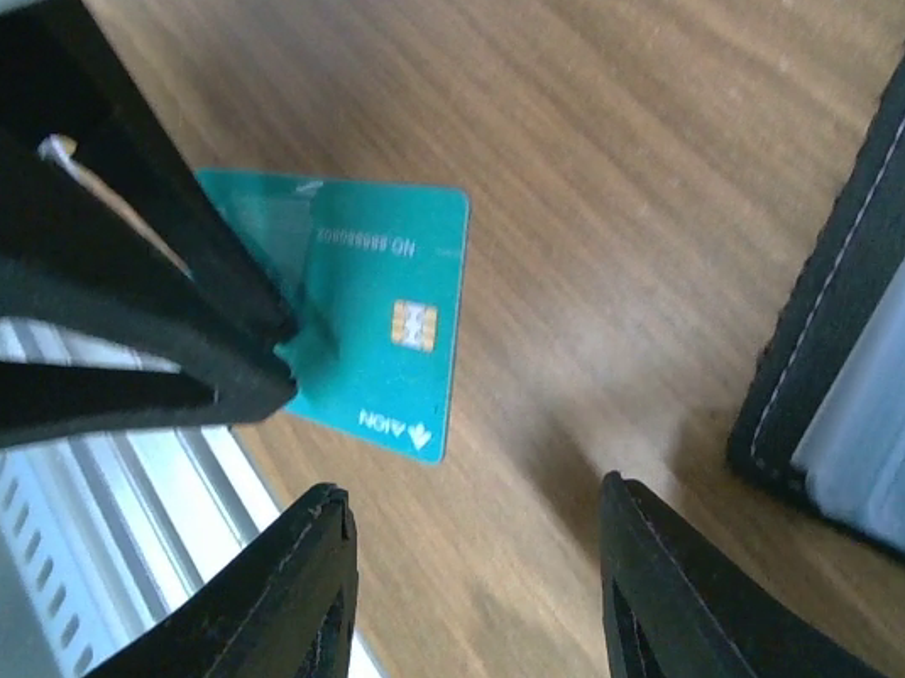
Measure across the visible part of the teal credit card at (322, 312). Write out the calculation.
True size ≈ 5.3 cm
Edges: (314, 419), (333, 181)
Size in the image = √((333 - 314)² + (419 - 181)²) = 239 px
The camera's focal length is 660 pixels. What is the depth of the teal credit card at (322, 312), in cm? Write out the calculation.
Distance = focal length × true size / size in the image = 660 × 5.3 / 239 = 14.6 cm
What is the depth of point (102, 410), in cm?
11.6
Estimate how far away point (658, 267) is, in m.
0.105
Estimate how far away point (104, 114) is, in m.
0.108
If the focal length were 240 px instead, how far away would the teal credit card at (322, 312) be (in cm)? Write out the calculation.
Distance = focal length × true size / size in the image = 240 × 5.3 / 239 = 5.3 cm
